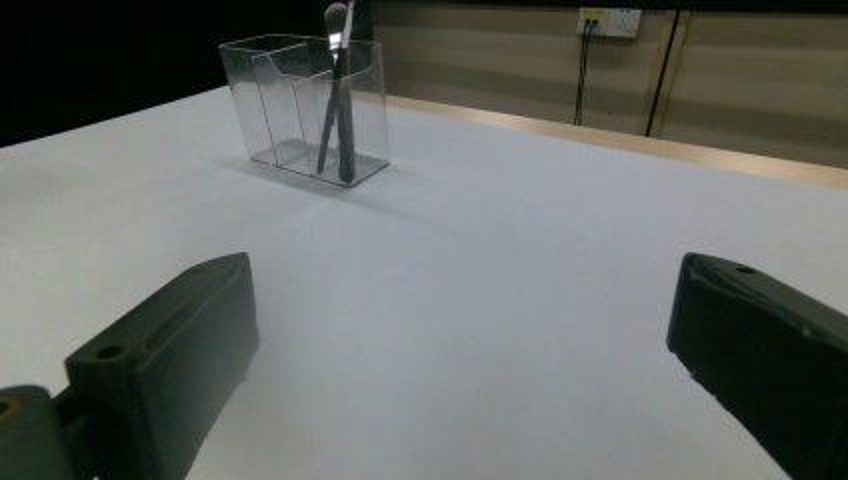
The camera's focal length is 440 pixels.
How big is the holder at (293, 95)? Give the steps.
Real size ~ 12.4 cm
Opposite edges: (299, 36), (310, 176)
Size in pixels = sqrt((310 - 299)**2 + (176 - 36)**2) = 140 px
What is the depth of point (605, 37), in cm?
130.9
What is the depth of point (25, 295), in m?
0.254
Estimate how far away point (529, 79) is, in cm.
148.6
